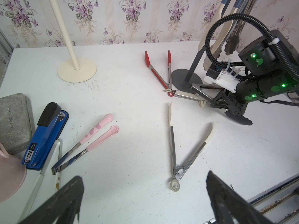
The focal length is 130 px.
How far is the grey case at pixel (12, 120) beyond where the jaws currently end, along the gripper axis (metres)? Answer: 0.210 metres from the fingertips.
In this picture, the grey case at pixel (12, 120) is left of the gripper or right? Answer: Looks like left.
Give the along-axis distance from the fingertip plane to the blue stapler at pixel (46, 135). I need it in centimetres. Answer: About 18.1 centimetres along the axis.
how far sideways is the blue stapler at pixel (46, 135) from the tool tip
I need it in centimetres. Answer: Around 23.8 centimetres to the left.
